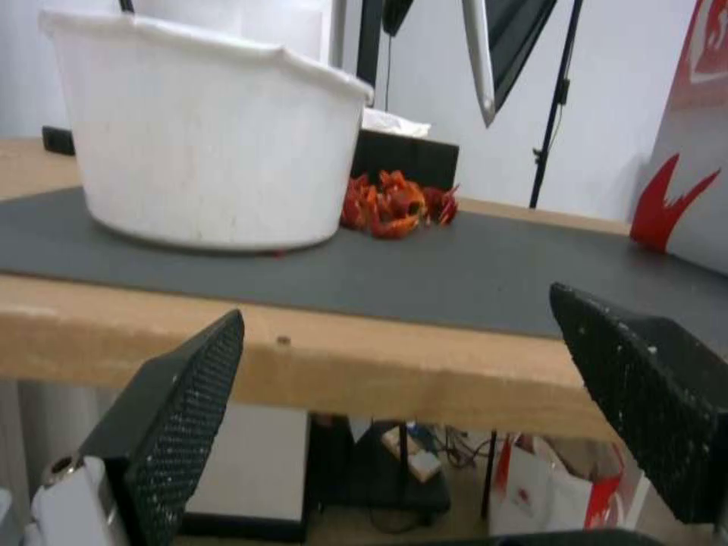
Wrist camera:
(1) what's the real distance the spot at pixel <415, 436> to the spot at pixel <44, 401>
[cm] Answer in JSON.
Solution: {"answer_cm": 103.8}
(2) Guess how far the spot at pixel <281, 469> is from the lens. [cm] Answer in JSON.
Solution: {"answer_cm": 96.2}
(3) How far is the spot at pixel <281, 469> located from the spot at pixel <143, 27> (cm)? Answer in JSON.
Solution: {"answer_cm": 92.0}
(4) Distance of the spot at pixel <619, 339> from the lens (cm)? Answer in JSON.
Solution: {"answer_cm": 8.5}
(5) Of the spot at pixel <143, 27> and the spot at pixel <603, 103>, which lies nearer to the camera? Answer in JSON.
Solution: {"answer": "spot at pixel <143, 27>"}
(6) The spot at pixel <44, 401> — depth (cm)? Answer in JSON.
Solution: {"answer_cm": 84.7}
